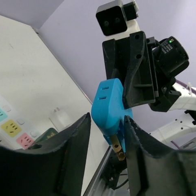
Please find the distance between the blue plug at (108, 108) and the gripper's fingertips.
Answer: My estimate: 2.4 centimeters.
